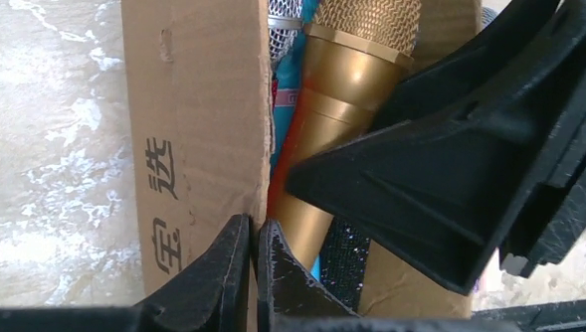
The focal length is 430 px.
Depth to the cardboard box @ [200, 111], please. 165 millimetres
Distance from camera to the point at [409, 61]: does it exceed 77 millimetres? yes
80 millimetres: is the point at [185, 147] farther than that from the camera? yes
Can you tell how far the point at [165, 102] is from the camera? 194 millimetres
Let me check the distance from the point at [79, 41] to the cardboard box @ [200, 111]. 140 millimetres
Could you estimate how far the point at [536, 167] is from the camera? 127 millimetres
